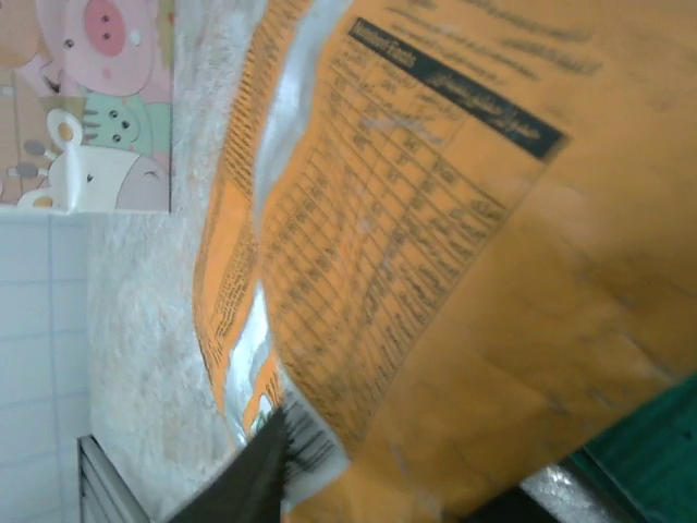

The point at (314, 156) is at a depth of 3.2 inches.
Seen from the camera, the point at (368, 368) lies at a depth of 2.8 inches.
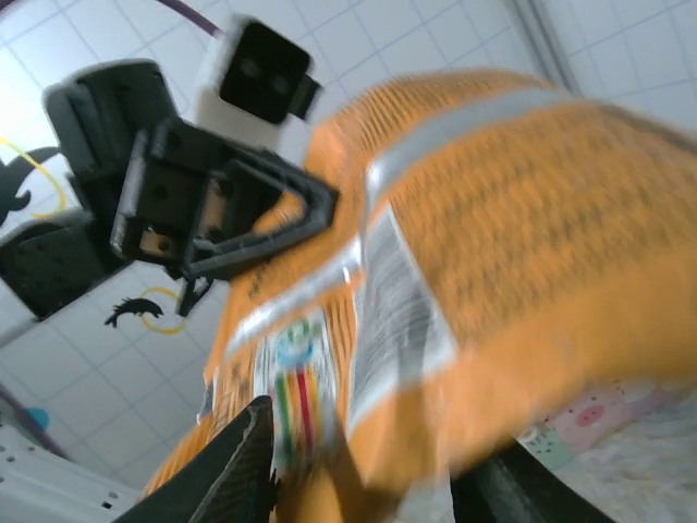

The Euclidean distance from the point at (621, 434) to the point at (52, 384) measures 29.8 inches.
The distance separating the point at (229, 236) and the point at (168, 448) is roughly 25.7 inches.
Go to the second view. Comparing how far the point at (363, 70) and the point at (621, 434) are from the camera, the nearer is the point at (621, 434).
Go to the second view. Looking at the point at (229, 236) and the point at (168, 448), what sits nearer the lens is the point at (229, 236).
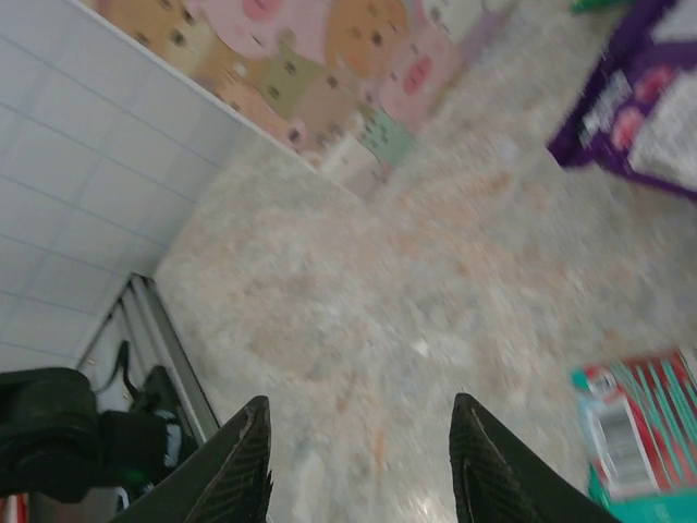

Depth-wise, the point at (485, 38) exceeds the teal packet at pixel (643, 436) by 6.4 inches.
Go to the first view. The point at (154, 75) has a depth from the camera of 9.7 inches.
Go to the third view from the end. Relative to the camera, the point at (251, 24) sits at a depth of 7.2 inches.
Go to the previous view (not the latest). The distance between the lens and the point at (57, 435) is 26.0 inches.
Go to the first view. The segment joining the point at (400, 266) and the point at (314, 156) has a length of 1.2 inches.
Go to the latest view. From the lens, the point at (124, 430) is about 13.9 inches away.
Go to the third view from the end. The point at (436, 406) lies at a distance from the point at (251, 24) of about 7.1 inches.
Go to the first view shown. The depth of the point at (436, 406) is 2.4 inches.
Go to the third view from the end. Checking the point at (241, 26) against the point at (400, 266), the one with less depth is the point at (400, 266).
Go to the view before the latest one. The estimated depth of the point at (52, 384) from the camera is 25.4 inches.
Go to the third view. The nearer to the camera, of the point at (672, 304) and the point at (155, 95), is the point at (672, 304).
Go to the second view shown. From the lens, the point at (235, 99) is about 8.3 inches away.
